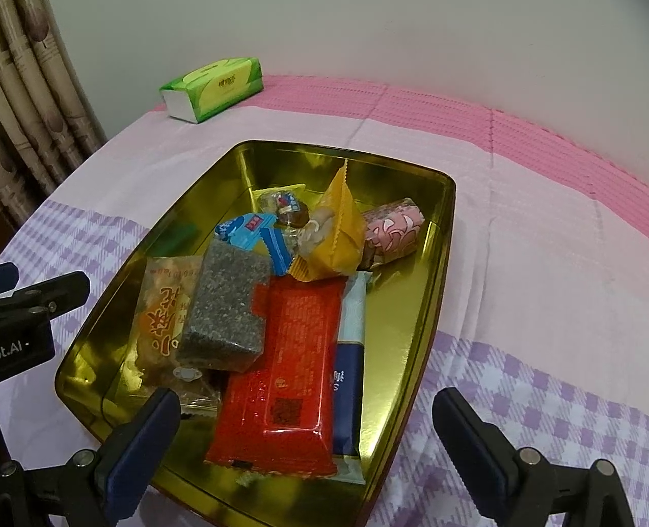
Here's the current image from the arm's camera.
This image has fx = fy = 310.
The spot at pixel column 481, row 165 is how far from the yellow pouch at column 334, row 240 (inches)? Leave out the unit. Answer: 9.2
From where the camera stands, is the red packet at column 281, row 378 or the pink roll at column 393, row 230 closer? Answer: red packet
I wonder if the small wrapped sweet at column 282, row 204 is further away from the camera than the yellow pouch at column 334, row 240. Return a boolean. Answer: true
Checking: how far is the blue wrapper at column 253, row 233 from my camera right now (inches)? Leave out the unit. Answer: 7.9
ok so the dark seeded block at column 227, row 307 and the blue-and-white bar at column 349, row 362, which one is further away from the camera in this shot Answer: blue-and-white bar
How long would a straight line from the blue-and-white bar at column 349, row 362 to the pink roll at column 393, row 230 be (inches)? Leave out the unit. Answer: 3.4
